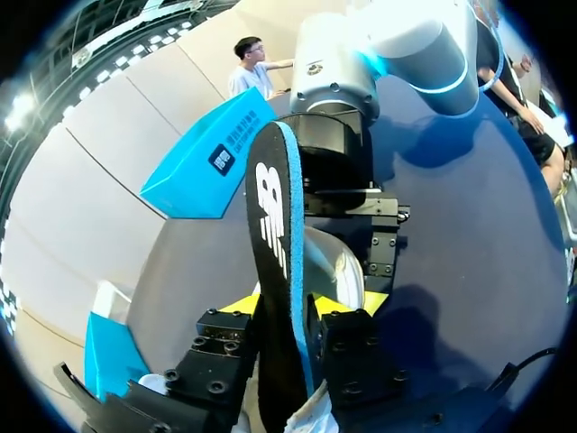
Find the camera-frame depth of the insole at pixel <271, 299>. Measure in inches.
3.9 in
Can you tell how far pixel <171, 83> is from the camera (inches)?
53.8 in
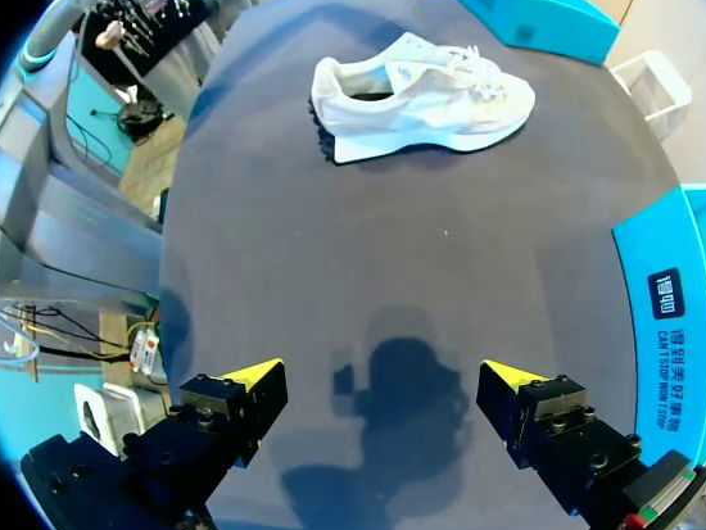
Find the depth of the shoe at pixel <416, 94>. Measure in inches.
8.6 in
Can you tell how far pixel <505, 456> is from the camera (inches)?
8.1 in
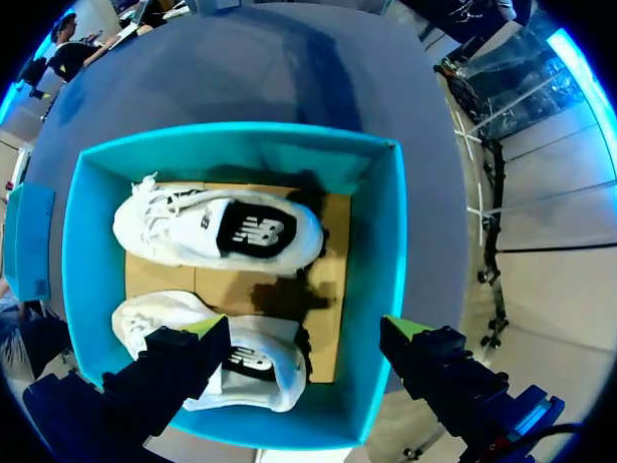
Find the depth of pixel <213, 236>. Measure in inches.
6.5 in
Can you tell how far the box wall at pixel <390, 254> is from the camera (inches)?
6.4 in
